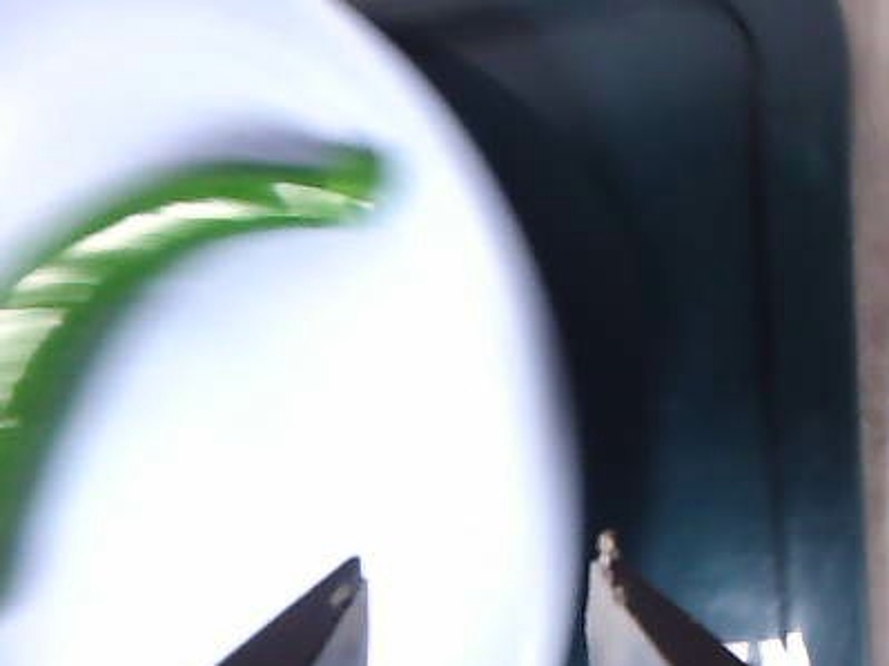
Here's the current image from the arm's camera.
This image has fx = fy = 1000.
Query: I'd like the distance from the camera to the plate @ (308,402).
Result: I'd say 19.5 centimeters.
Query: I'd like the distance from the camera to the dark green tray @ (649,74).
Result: I'd say 16.3 centimeters.
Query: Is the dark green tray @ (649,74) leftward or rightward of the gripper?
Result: Confirmed: right.
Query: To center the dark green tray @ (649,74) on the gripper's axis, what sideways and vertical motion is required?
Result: Go 2.6 centimeters to the right and 6.1 centimeters up.
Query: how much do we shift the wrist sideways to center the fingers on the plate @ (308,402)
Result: Close to 3.4 centimeters to the left.
